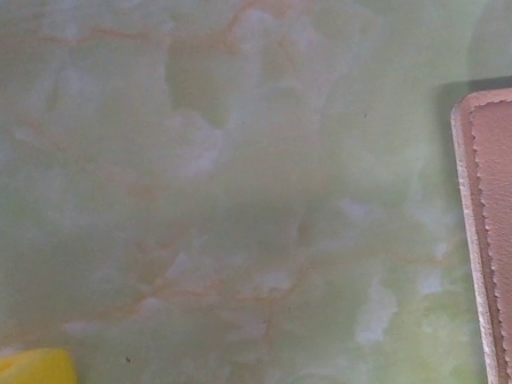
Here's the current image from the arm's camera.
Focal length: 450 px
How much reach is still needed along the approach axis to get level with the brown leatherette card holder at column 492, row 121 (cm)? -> 3.2cm in the pointing direction.
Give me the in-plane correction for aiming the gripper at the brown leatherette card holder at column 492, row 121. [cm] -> It needs 4.6cm to the right and 3.8cm up.
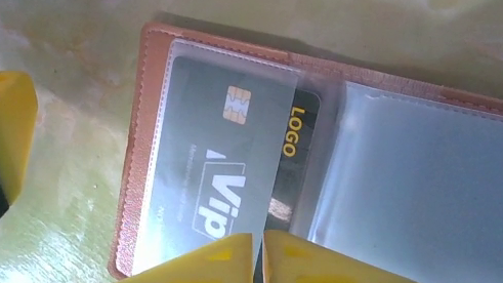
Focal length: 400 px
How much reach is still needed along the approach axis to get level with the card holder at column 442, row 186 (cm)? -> 1.6cm in the pointing direction.
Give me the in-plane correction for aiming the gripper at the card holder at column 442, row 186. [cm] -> It needs 4.9cm to the right and 0.6cm up.
